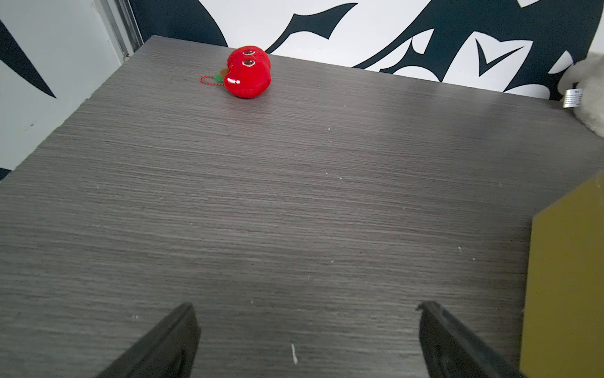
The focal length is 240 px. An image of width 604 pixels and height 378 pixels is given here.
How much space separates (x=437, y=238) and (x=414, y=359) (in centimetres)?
9.8

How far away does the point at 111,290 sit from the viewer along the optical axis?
0.520 ft

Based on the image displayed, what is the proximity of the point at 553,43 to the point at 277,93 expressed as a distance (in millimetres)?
460

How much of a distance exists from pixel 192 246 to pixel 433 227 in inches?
8.26

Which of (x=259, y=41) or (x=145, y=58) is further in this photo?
(x=259, y=41)

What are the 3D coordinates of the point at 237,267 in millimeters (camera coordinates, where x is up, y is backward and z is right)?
(-54, -176, -47)

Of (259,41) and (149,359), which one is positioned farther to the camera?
(259,41)

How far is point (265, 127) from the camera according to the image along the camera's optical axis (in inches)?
10.92

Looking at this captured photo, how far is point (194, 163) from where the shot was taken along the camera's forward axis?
0.763 feet

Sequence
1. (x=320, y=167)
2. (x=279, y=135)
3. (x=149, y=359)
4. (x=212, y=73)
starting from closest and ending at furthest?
(x=149, y=359) → (x=320, y=167) → (x=279, y=135) → (x=212, y=73)

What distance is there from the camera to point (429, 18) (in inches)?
13.88

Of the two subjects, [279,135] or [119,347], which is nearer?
[119,347]

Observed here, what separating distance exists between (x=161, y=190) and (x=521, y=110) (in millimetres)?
545

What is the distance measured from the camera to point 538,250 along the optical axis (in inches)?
7.92

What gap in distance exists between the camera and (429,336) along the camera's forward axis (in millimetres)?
89

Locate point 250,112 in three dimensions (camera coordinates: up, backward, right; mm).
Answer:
(90, -293, -63)

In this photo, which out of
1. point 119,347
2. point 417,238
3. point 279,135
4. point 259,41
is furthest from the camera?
point 259,41

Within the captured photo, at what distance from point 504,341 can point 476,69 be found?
411 millimetres

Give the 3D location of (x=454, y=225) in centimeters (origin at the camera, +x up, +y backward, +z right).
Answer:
(-3.3, -22.4, 14.5)

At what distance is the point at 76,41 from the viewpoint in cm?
30.1

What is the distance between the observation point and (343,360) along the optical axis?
0.490ft

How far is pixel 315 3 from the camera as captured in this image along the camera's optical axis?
0.344 metres

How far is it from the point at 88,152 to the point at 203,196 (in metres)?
0.124
